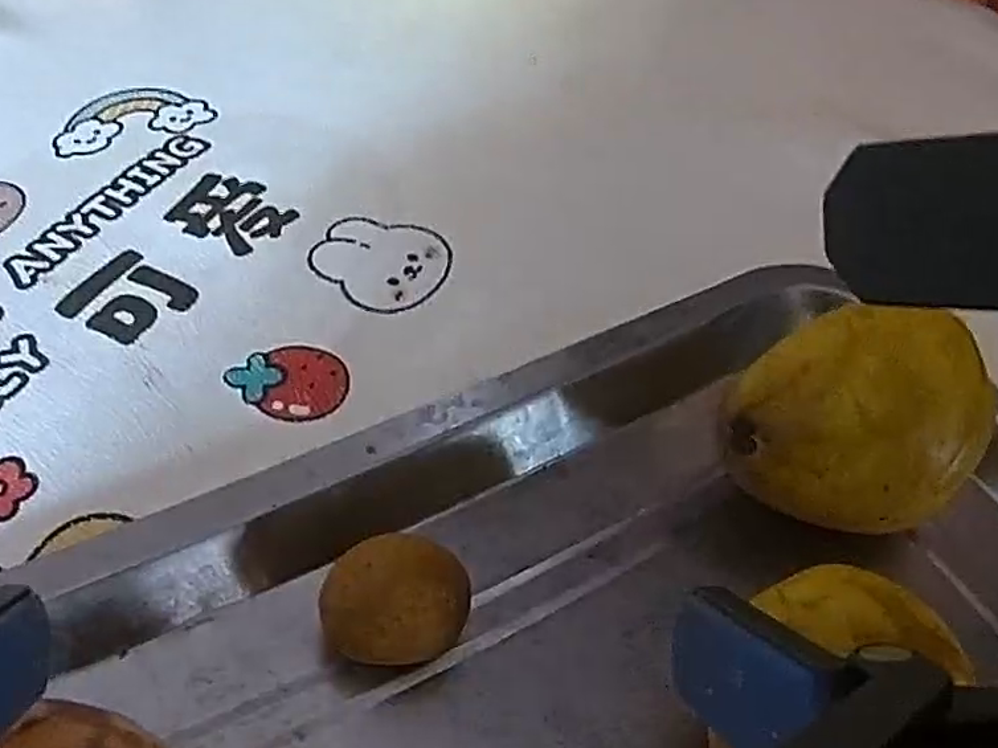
How wide do my fingers need to spread to hold the small round brown fruit near (400,589)?
3.0 cm
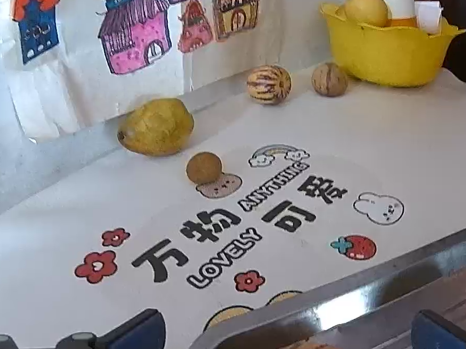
How wide do my fingers need to spread to hold the small brown fruit near (329,79)?
4.7 cm
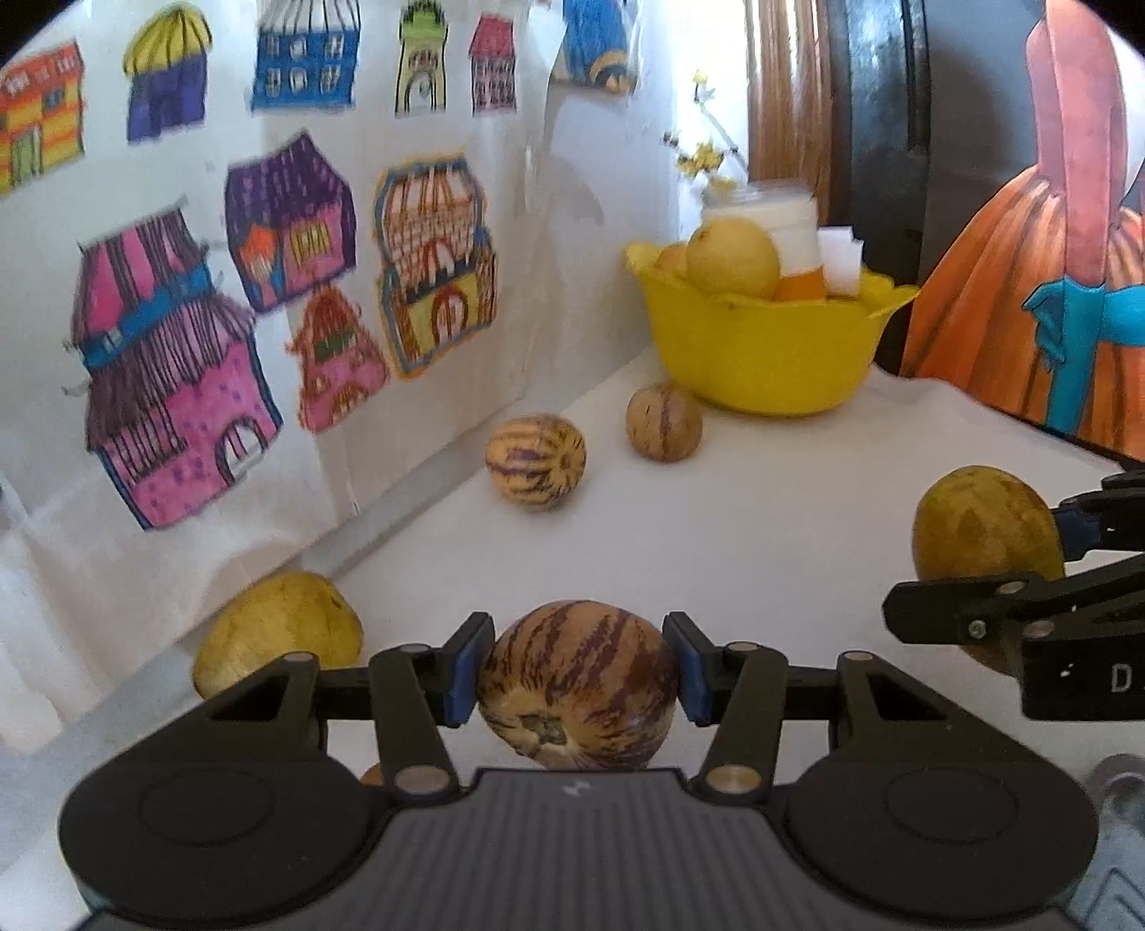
How wide do my fingers need to spread to hold the striped fruit near (534,457)?
5.2 cm
